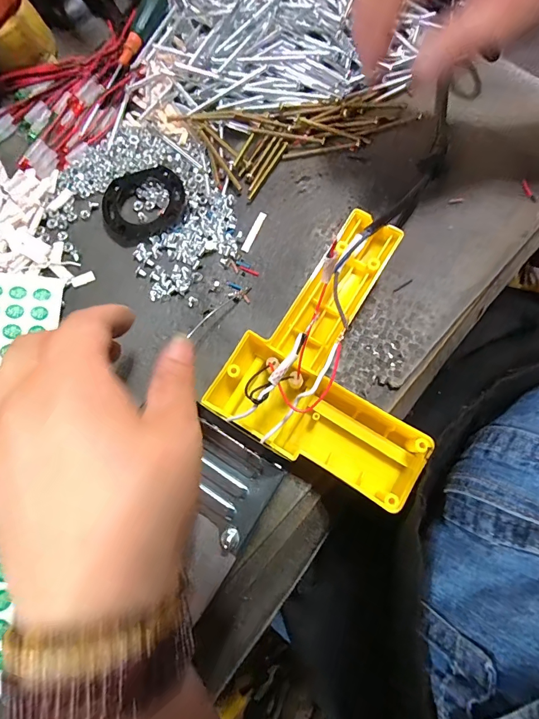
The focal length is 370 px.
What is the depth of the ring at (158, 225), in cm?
25.9
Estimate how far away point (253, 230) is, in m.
0.254
